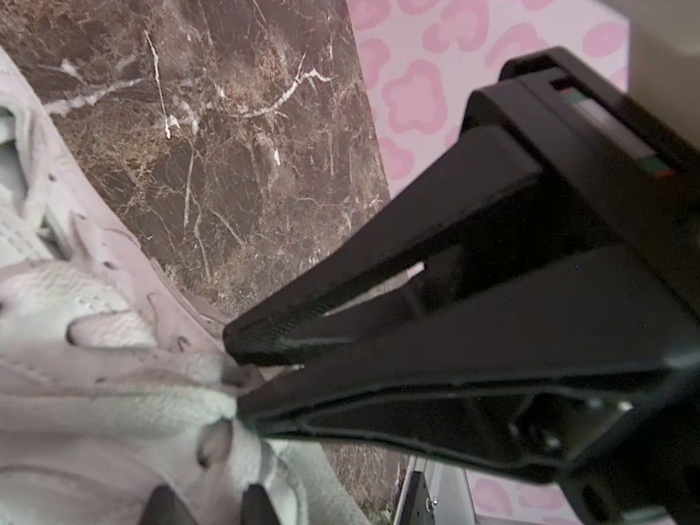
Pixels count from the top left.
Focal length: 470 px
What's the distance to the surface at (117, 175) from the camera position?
Looks like 20.0 cm.
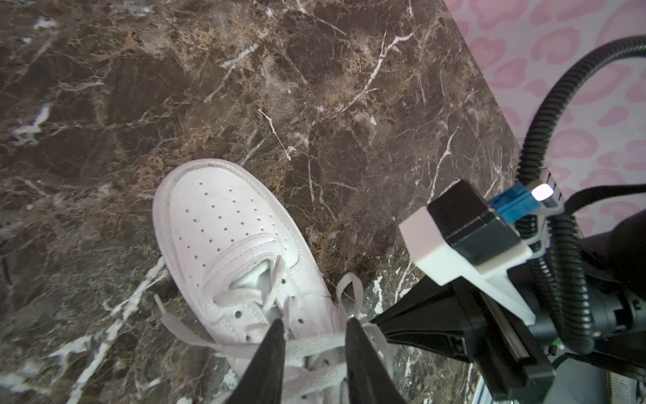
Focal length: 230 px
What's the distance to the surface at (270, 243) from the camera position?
Looks like 15.0 cm.
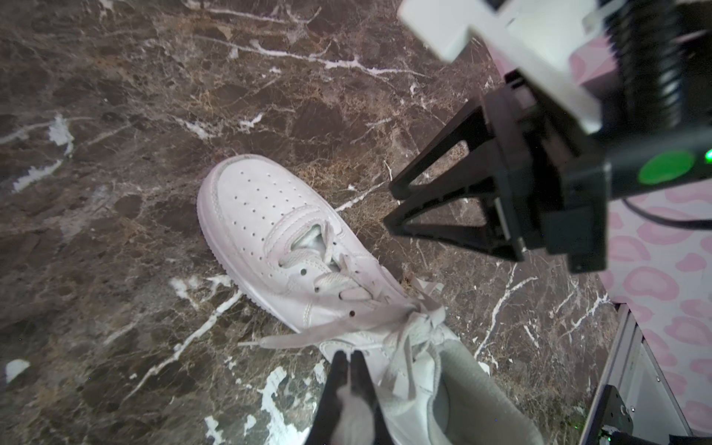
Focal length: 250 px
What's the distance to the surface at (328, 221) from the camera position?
Looks like 18.6 cm.
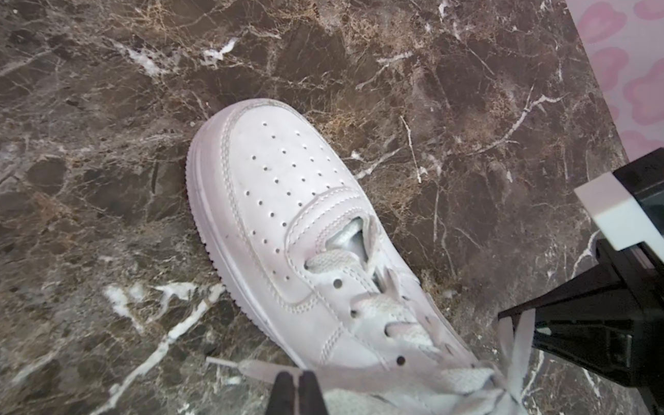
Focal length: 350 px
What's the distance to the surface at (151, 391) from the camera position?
Looks like 16.7 cm.
